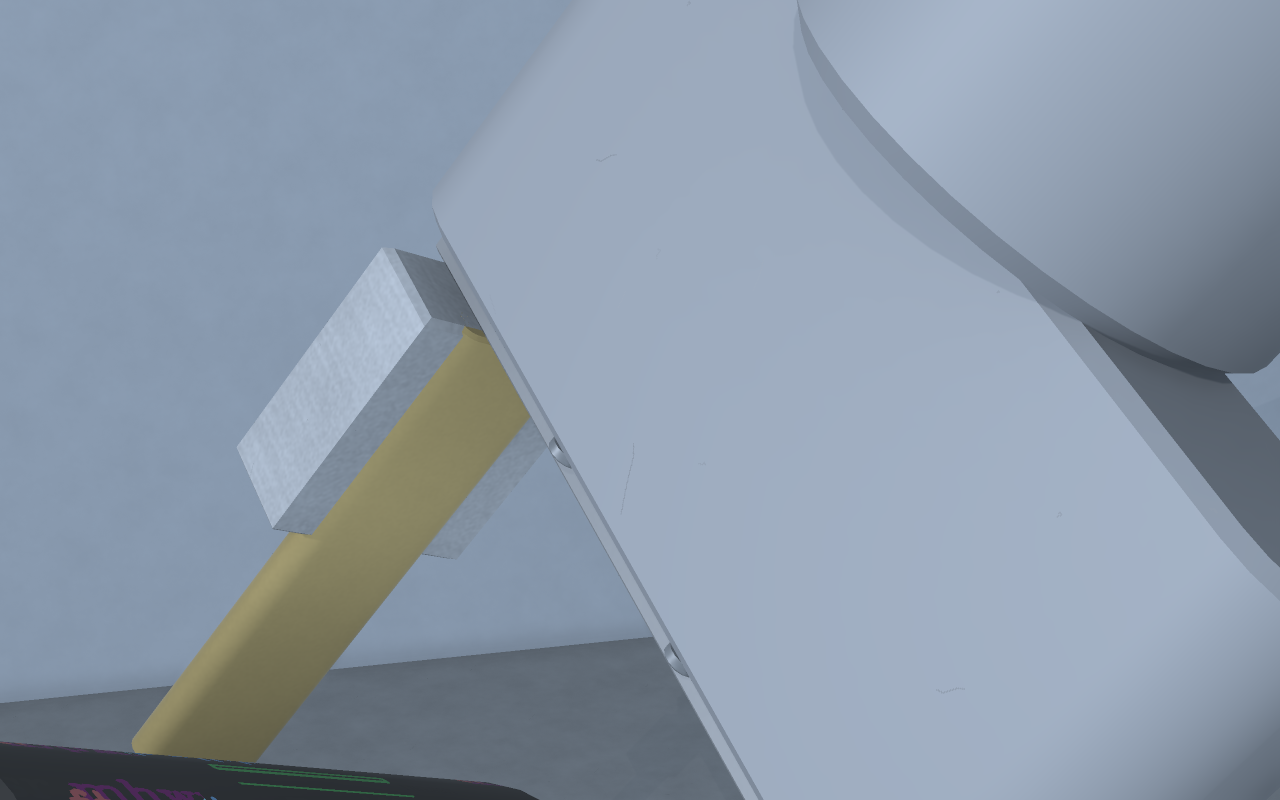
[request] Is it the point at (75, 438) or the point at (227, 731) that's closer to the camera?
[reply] the point at (227, 731)
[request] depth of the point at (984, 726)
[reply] ~0.236m
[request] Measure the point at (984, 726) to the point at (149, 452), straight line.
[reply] ~3.095m
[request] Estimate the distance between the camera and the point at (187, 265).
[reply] ~3.180m
